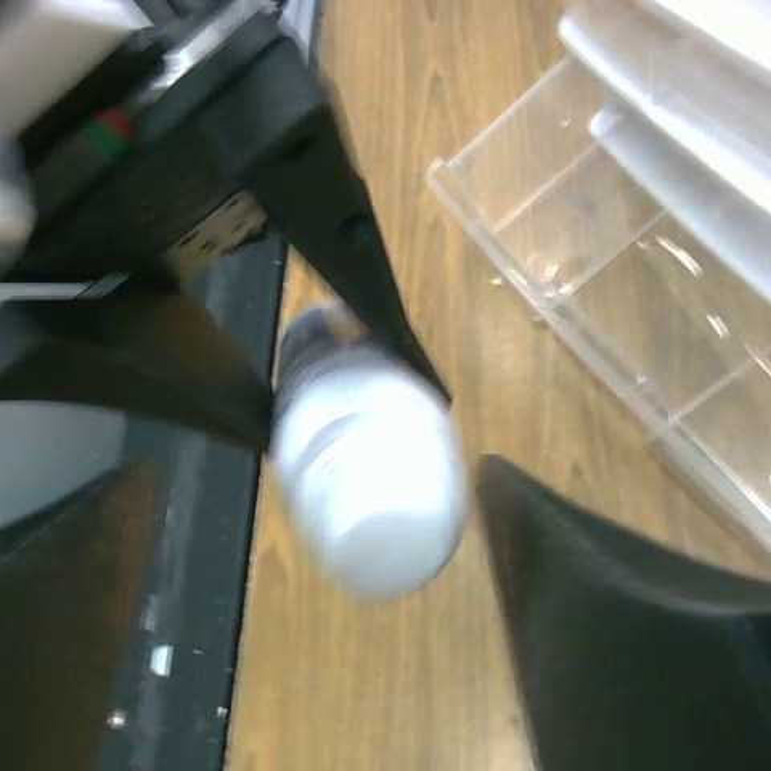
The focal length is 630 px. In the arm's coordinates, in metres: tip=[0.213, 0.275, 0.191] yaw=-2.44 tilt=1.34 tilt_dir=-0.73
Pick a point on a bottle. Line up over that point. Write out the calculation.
Bottle: pixel (363, 450)
Where the gripper would land: (312, 472)
Gap right in the image ~ 0.026 m
Gap up in the image ~ -0.006 m, ignoring height (the point only appears above the landing spot because of the viewpoint)
Image right, in the arm's axes = (cos(yaw), sin(yaw)) = (cos(-2.44), sin(-2.44)) = (-0.764, -0.645)
Image up, in the arm's axes = (-sin(yaw), cos(yaw)) = (0.645, -0.764)
Move = gap right * image right + gap up * image up = 0.026 * (-0.764, -0.645) + (-0.006) * (0.645, -0.764) = (-0.024, -0.012) m
New position = tip + move = (0.213, 0.275) + (-0.024, -0.012) = (0.189, 0.263) m
Distance to move = sqrt((-0.024)**2 + (-0.012)**2) = 0.027 m
Lined up already (within 0.02 m)? 0.027 >= 0.02, so no
